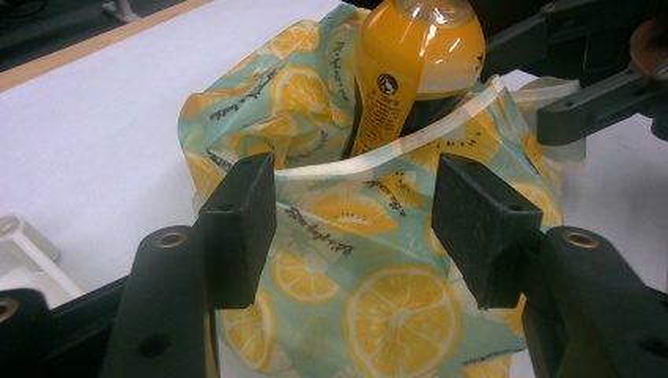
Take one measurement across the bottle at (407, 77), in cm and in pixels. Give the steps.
Physical size ≈ 5.5 cm
Opposite edges: (356, 75), (475, 81)
Size in pixels = sqrt((475 - 356)^2 + (81 - 75)^2) = 119 px
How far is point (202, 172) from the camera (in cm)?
17.1
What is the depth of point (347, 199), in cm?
15.7
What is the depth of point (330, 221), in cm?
14.8
